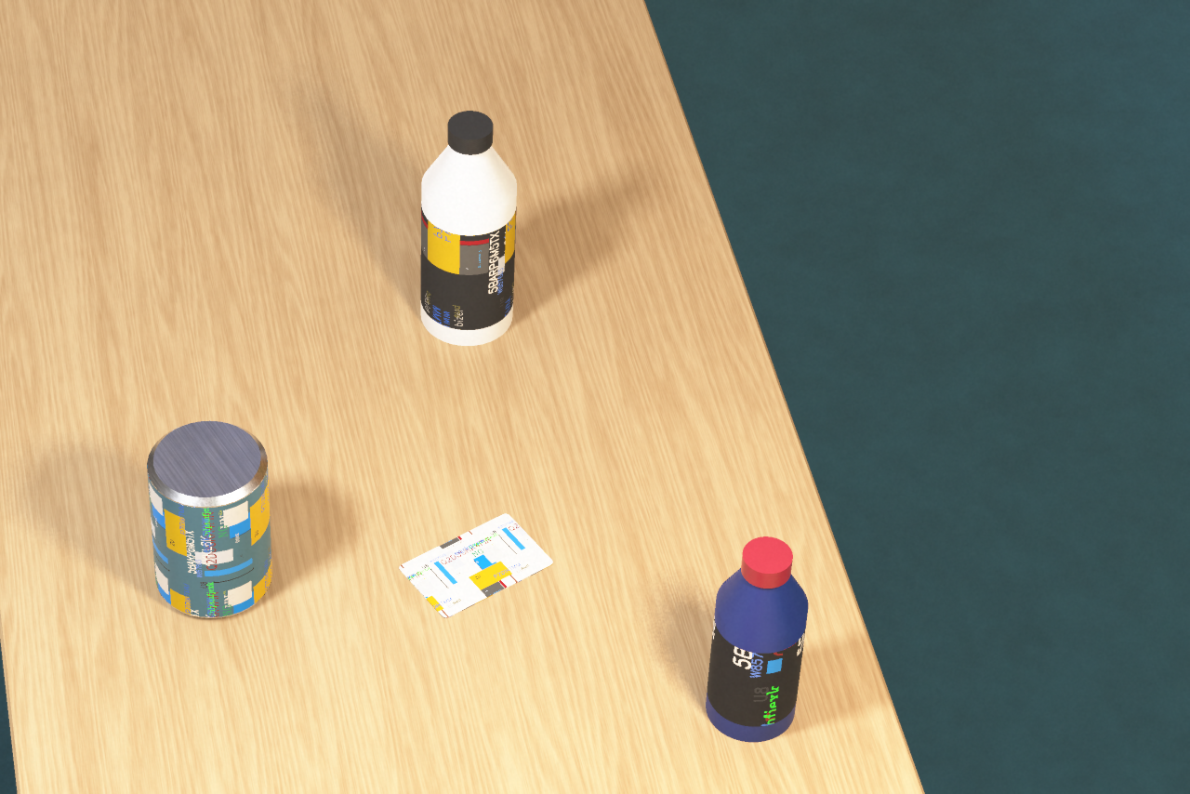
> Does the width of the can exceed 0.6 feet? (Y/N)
N
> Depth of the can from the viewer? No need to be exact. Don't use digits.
seven feet
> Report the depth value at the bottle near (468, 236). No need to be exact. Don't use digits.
seven feet
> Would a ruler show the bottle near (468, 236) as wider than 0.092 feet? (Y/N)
Y
